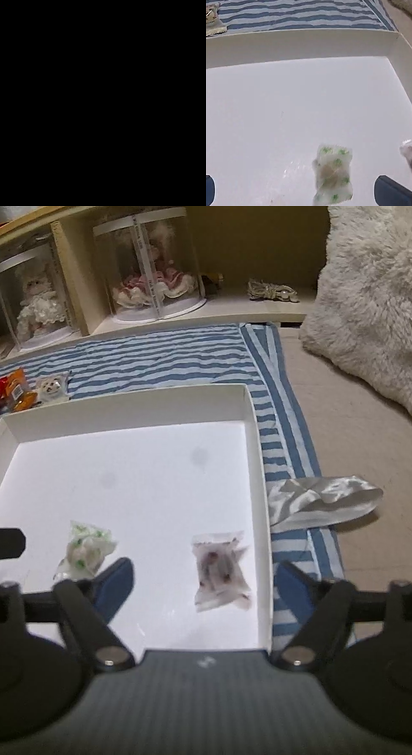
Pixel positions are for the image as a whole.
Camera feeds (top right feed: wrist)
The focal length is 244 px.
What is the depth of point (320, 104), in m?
0.298
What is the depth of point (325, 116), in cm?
29.0
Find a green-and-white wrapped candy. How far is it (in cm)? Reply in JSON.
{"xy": [332, 174], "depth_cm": 23.1}
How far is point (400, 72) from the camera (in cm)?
33.4
